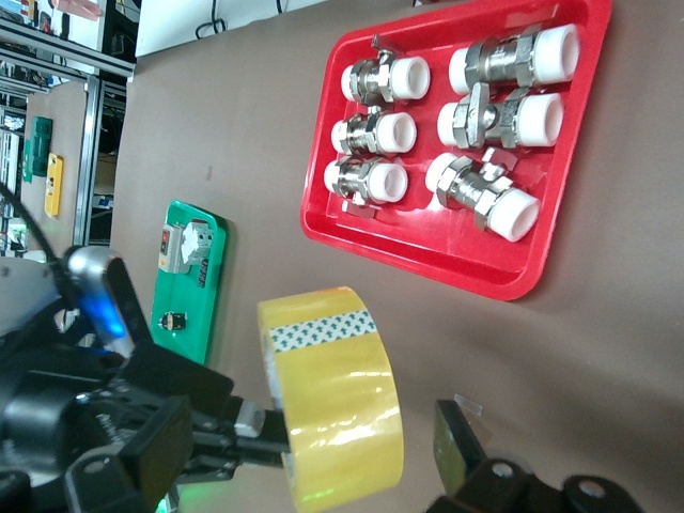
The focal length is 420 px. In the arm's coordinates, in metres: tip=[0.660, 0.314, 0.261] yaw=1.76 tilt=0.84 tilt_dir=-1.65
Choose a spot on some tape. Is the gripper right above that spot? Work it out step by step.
Tape: pixel (331, 382)
Where the gripper would land: (561, 345)
Offset right in the image ≈ -0.029 m
Offset up in the image ≈ 0.001 m
Image right, in the arm's axes = (cos(yaw), sin(yaw)) = (cos(1.76), sin(1.76)) = (-0.188, 0.982)
Image up, in the arm's axes = (-sin(yaw), cos(yaw)) = (-0.982, -0.188)
Move = offset right × image right + offset up × image up = -0.029 × (-0.188, 0.982) + 0.001 × (-0.982, -0.188) = (0.004, -0.029) m
New position = tip + move = (0.660, 0.314) + (0.004, -0.029) = (0.664, 0.285) m
Length of the move = √(0.004² + (-0.029)²) = 0.029 m
Lined up (within 0.02 m)? 0.029 ≥ 0.02, so no
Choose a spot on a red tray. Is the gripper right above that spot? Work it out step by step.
Red tray: pixel (421, 237)
Where the gripper would land: (561, 345)
Offset right in the image ≈ -0.138 m
Offset up in the image ≈ 0.104 m
Image right, in the arm's axes = (cos(yaw), sin(yaw)) = (cos(1.76), sin(1.76)) = (-0.188, 0.982)
Image up, in the arm's axes = (-sin(yaw), cos(yaw)) = (-0.982, -0.188)
Move = offset right × image right + offset up × image up = -0.138 × (-0.188, 0.982) + 0.104 × (-0.982, -0.188) = (-0.076, -0.155) m
New position = tip + move = (0.660, 0.314) + (-0.076, -0.155) = (0.584, 0.159) m
Length of the move = √((-0.076)² + (-0.155)²) = 0.173 m
Lined up (within 0.02 m)? 0.173 ≥ 0.02, so no
